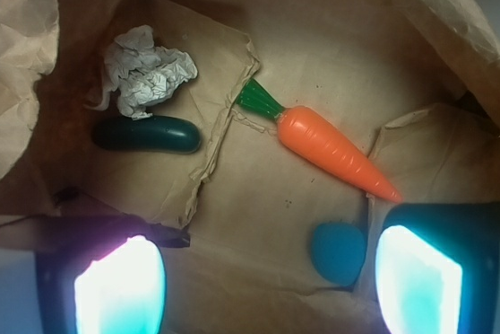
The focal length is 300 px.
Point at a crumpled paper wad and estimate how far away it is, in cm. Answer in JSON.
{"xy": [147, 75], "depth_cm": 18.0}
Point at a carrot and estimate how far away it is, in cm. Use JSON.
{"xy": [326, 147], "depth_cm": 18.2}
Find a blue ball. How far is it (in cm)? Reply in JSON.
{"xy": [339, 253], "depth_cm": 18.2}
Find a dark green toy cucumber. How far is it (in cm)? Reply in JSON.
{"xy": [147, 136], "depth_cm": 18.4}
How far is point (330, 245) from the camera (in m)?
0.185
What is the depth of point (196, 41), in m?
0.197
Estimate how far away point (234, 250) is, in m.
0.206
